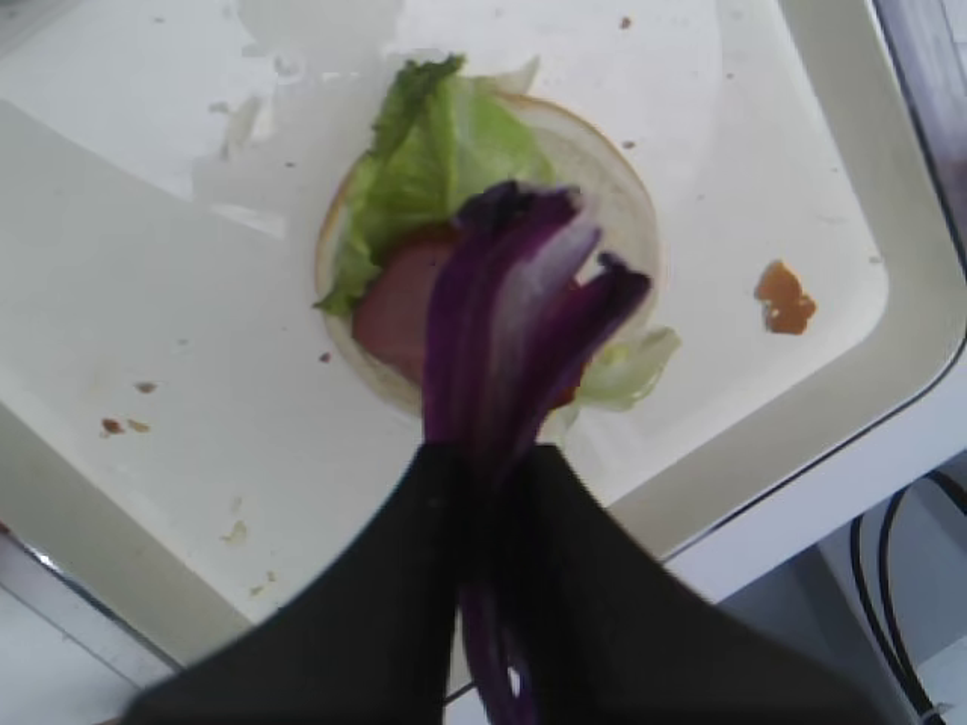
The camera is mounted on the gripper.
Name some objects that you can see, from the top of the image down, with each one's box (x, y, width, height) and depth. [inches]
- white tray: [0, 0, 967, 660], 8.4 in
- green lettuce leaf: [319, 56, 234, 260], 6.4 in
- round bread slice: [316, 95, 350, 320], 7.4 in
- pink ham slice: [352, 225, 106, 160], 7.0 in
- brown food crumb: [755, 260, 62, 75], 9.2 in
- green lettuce leaf: [576, 328, 105, 83], 8.2 in
- brown food crumb: [219, 520, 29, 27], 9.1 in

